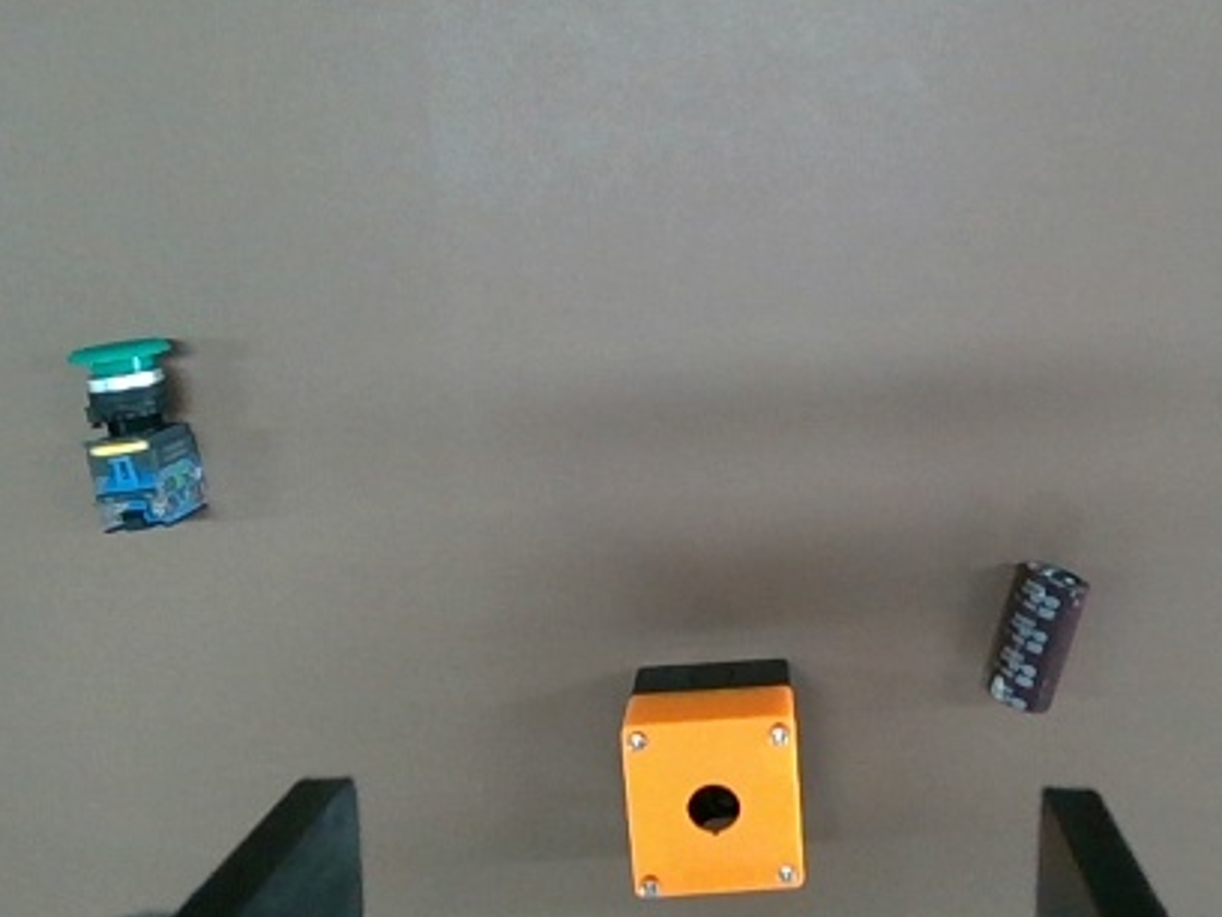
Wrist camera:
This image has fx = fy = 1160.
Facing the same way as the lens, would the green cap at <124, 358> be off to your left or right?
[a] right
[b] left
b
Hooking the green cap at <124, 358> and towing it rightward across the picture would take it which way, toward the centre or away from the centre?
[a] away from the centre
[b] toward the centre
b
